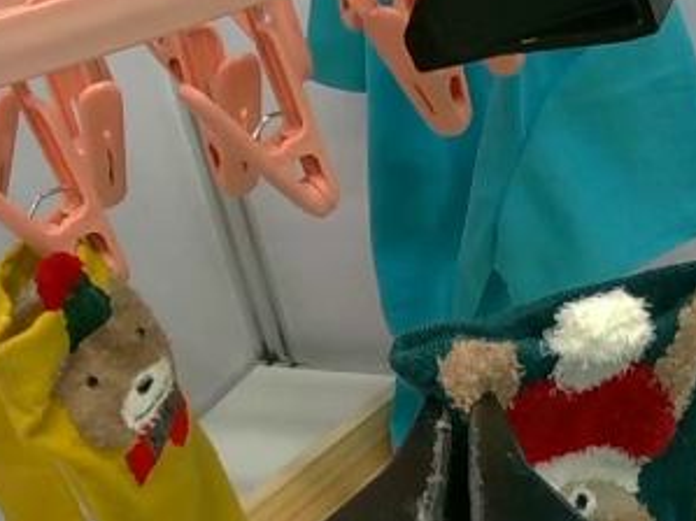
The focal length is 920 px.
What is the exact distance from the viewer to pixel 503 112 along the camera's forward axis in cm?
47.7

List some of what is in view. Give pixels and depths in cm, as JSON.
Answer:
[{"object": "pegs", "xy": [252, 124], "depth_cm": 28.5}]

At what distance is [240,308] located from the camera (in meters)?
0.96

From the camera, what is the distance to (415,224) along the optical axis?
0.72m

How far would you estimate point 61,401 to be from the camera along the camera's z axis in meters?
0.25

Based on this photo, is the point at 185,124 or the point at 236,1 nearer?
the point at 236,1

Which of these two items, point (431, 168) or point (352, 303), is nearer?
point (431, 168)

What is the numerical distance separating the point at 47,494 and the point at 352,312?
0.42 metres

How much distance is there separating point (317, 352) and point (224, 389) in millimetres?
102

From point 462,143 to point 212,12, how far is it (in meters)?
0.44

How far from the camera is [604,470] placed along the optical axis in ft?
0.53

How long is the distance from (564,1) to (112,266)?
146 mm

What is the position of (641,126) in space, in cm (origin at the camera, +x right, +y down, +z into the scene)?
(15.6, -7.1, 47.4)

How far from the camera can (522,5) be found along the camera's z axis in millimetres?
229

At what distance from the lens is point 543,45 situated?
0.761ft

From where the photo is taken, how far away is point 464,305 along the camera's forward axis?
537 mm

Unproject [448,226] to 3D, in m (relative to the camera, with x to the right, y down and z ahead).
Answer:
(0.078, -0.026, 0.702)

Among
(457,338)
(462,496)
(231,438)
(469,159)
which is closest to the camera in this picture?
(462,496)
